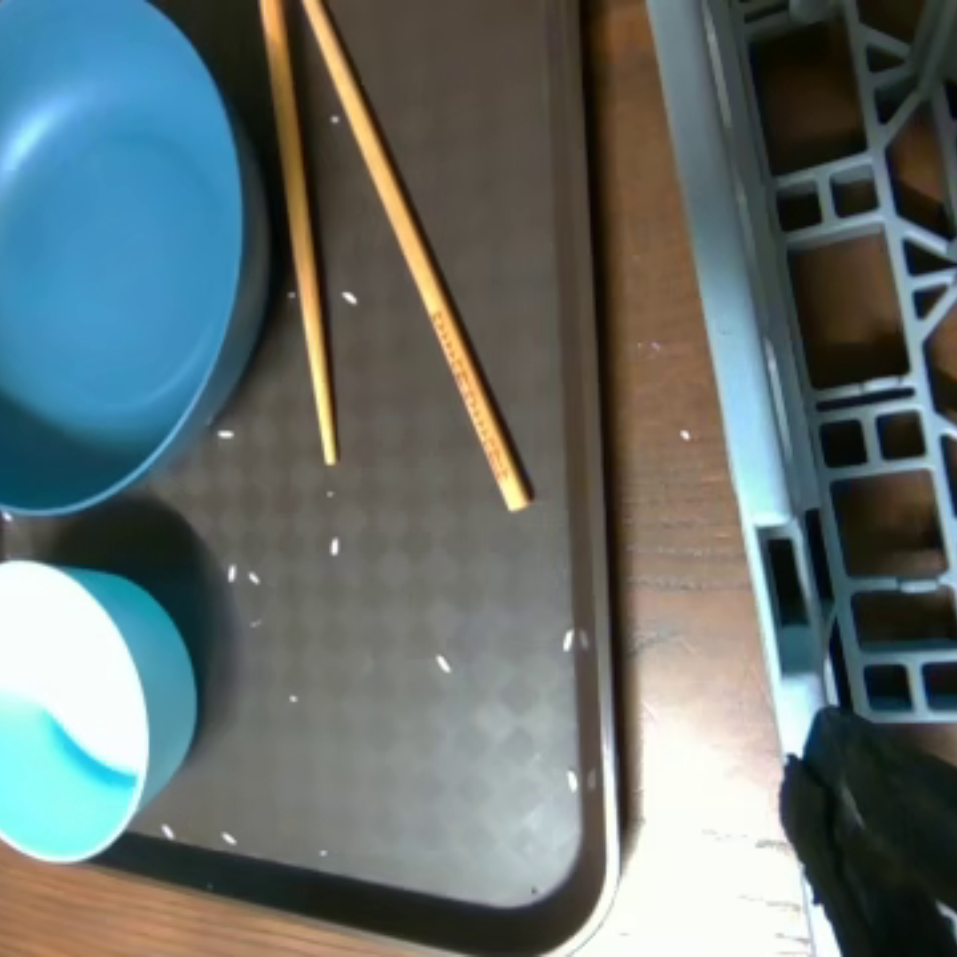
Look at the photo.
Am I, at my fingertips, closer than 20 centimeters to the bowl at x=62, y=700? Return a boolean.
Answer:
false
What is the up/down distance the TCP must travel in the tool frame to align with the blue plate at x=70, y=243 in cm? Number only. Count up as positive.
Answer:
0.7
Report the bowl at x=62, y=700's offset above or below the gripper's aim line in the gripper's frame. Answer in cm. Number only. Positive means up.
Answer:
-18.6
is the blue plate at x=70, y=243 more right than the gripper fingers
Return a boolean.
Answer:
false
